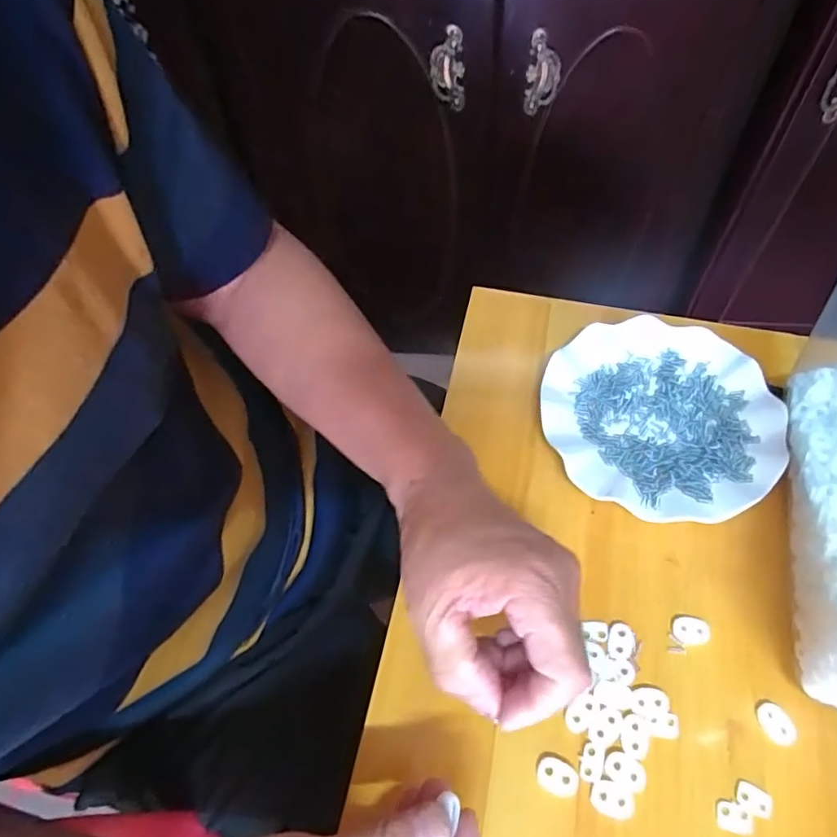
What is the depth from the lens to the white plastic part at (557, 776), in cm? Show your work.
Edge pixels: (557, 755), (557, 796)
Actual size across the line of sight ~ 2.3 cm
Size in pixels = 796 - 755 = 41 px
Focal length ~ 540 px
Distance from the camera = focal length * actual size / size in pixels = 540 * 2.3 / 41 = 30.3 cm
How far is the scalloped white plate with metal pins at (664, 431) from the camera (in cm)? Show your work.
Edge pixels: (540, 418), (787, 418)
Actual size across the line of sight ~ 19.2 cm
Size in pixels = 787 - 540 = 247 px
Distance from the camera = focal length * actual size / size in pixels = 540 * 19.2 / 247 = 42.0 cm
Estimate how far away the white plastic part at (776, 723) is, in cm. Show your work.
Edge pixels: (759, 702), (792, 745)
Actual size across the line of sight ~ 3.2 cm
Size in pixels = sqrt((792 - 759)**2 + (745 - 702)**2) = 54 px
Distance from the camera = focal length * actual size / size in pixels = 540 * 3.2 / 54 = 32.0 cm
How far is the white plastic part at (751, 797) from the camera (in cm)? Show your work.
Edge pixels: (735, 791), (773, 810)
Actual size across the line of sight ~ 2.4 cm
Size in pixels = sqrt((773 - 735)**2 + (810 - 791)**2) = 42 px
Distance from the camera = focal length * actual size / size in pixels = 540 * 2.4 / 42 = 30.9 cm
